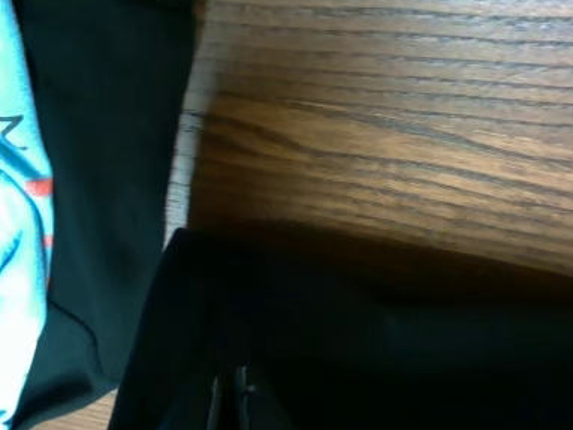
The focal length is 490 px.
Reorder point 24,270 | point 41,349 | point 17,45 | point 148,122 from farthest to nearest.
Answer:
point 41,349, point 24,270, point 148,122, point 17,45

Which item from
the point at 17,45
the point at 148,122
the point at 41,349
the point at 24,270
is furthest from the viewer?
the point at 41,349

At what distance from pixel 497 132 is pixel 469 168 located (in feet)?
0.043

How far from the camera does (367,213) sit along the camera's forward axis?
0.534 ft

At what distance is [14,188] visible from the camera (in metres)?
0.146

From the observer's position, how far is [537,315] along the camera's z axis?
0.179m

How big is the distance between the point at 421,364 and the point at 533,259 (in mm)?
52

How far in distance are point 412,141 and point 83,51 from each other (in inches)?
3.77

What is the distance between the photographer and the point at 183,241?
0.553 ft

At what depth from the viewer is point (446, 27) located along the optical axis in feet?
0.412

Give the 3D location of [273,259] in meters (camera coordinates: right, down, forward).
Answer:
(-0.005, 0.016, 0.176)

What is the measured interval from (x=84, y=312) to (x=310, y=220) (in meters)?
0.104

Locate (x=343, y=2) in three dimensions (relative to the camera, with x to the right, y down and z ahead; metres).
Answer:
(0.014, -0.053, 0.123)

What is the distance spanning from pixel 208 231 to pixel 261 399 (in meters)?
0.101

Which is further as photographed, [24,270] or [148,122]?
[24,270]

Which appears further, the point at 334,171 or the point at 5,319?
the point at 5,319

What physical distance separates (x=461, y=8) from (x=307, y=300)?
0.332 feet

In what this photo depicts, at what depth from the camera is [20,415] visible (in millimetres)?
240

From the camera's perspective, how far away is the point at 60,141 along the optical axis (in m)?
0.141

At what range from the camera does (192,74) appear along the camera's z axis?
0.135 metres

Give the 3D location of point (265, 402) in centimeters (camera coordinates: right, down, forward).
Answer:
(-0.3, 2.9, 7.5)

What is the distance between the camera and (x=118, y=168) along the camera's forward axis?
5.81 inches

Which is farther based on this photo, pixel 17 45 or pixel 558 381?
pixel 558 381
